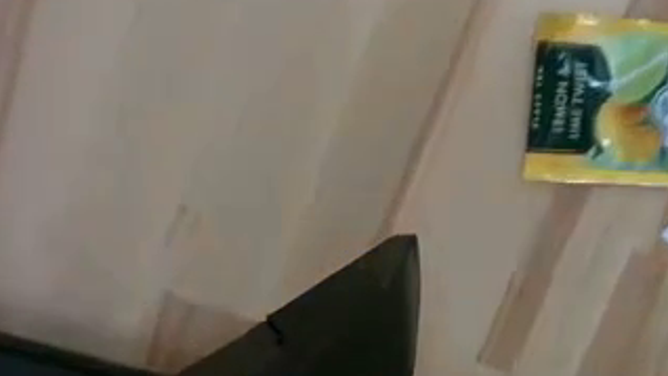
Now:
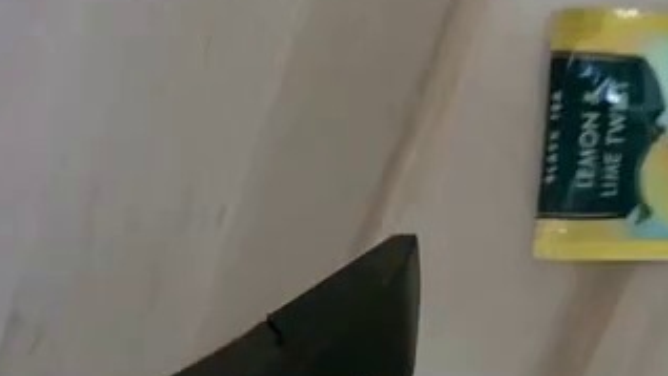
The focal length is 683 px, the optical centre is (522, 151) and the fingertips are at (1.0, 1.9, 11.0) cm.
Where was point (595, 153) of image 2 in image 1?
[565, 109]
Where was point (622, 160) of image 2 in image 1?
[583, 114]
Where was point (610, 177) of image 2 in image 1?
[575, 125]
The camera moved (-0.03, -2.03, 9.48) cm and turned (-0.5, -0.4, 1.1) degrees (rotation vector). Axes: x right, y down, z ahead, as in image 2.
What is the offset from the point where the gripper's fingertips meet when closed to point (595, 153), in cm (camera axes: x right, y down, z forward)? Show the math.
In image 1: (565, 109)
Lens distortion: small
Without the rotation = (565, 109) rotated by (0.5, 0.4, -1.1) degrees = (569, 102)
Shift in y = 102 − 153 = -51 px
Pixels from centre = 102 − 151 = -49 px
Depth = (focal length × move down − pixels from centre × move ahead) ÷ shift = (683 × (-2.03) − (-49) × 9.48) ÷ (-51) = (-1386.49 − (-464.52)) ÷ (-51) = -921.97 ÷ (-51) = 18.1 cm
Right of the camera = (x − centre x) × depth ÷ focal length = (595 − 522) × 18.1 ÷ 683 = 1.9 cm
Down from the camera = (y − centre y) × depth ÷ focal length = (153 − 151) × 18.1 ÷ 683 = 0.1 cm
Offset = (right, down, depth) − fingertips = (1.9, 0.1, 18.1) − (1.0, 1.9, 11.0) = (0.9, -1.8, 7.1) cm
If I closed now, would that point be between the fingertips? no
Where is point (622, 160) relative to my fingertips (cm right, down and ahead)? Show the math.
In image 1: (583, 114)
Lens distortion: small
Without the rotation = (583, 114) rotated by (0.5, 0.4, -1.1) degrees = (587, 107)
Shift in y = 107 − 160 = -53 px
Pixels from centre = 107 − 151 = -44 px
Depth = (focal length × move down − pixels from centre × move ahead) ÷ shift = (683 × (-2.03) − (-44) × 9.48) ÷ (-53) = (-1386.49 − (-417.12)) ÷ (-53) = -969.37 ÷ (-53) = 18.3 cm
Right of the camera = (x − centre x) × depth ÷ focal length = (622 − 522) × 18.3 ÷ 683 = 2.7 cm
Down from the camera = (y − centre y) × depth ÷ focal length = (160 − 151) × 18.3 ÷ 683 = 0.2 cm
Offset = (right, down, depth) − fingertips = (2.7, 0.2, 18.3) − (1.0, 1.9, 11.0) = (1.7, -1.7, 7.3) cm
If I closed now, would that point be between the fingertips? no
